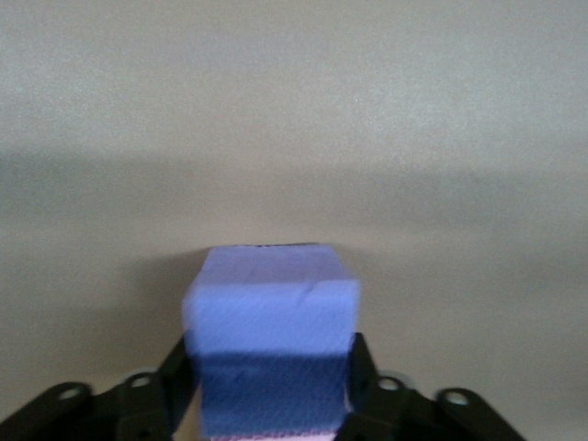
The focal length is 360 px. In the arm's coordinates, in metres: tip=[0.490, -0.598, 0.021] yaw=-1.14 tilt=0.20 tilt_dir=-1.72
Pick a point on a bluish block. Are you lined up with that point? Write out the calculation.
Bluish block: pixel (271, 340)
Spot straight below the gripper: (274, 359)
Gap right in the picture ~ -0.005 m
Gap up in the picture ~ 0.028 m
Picture right, in the arm's axes = (cos(yaw), sin(yaw)) = (cos(-1.14), sin(-1.14)) = (0.418, -0.909)
Picture up, in the arm's axes = (-sin(yaw), cos(yaw)) = (0.909, 0.418)
Move = gap right * picture right + gap up * picture up = -0.005 * (0.418, -0.909) + 0.028 * (0.909, 0.418) = (0.023, 0.016) m
New position = tip + move = (0.490, -0.598) + (0.023, 0.016) = (0.513, -0.582) m
Distance to move = sqrt(0.023**2 + 0.016**2) = 0.028 m
Lined up (within 0.02 m)? 0.028 >= 0.02, so no
